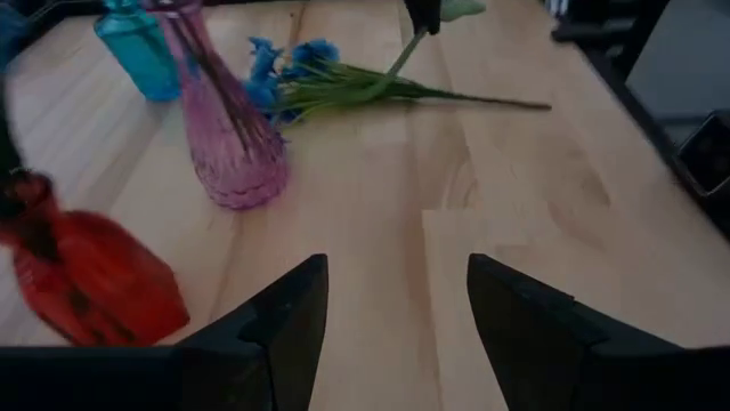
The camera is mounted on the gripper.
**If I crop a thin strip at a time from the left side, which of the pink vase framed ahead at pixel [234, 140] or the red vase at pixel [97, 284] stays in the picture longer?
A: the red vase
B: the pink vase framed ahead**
B

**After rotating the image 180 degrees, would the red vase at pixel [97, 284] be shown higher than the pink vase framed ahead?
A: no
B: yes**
B

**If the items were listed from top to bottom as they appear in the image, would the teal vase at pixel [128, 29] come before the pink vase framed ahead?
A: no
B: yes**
B

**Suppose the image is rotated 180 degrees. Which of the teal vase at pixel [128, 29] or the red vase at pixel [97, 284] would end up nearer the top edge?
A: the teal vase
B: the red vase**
B

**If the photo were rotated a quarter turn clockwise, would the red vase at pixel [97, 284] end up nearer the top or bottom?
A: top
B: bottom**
A

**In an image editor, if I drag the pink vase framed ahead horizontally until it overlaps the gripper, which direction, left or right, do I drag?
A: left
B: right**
B

